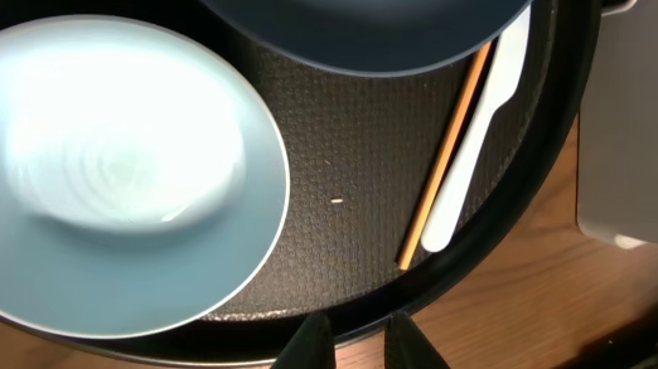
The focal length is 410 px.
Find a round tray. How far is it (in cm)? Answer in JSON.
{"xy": [363, 125], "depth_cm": 22.4}
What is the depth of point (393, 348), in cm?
8.1
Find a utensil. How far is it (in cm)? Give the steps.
Pixel: (512, 44)
Endpoints: (433, 251), (529, 9)
Size in pixels = sqrt((529 - 433)^2 + (251 - 9)^2) = 260 px
Actual size ≈ 15.5 cm
Depth = focal length * actual size / size in pixels = 410 * 15.5 / 260 = 24.4 cm
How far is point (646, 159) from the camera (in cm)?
25.2
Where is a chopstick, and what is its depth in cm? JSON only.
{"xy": [459, 116], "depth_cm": 23.7}
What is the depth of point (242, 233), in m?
0.188
